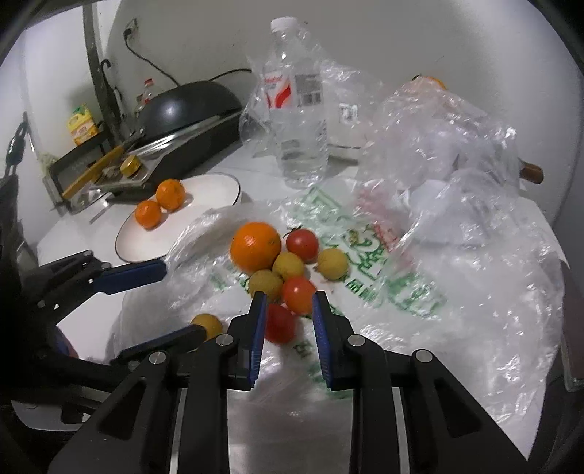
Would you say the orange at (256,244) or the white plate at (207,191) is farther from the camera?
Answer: white plate
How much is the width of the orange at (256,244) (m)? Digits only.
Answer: 0.037
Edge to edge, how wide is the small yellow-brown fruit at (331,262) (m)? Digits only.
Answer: 0.026
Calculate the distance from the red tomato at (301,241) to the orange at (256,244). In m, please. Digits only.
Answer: 0.038
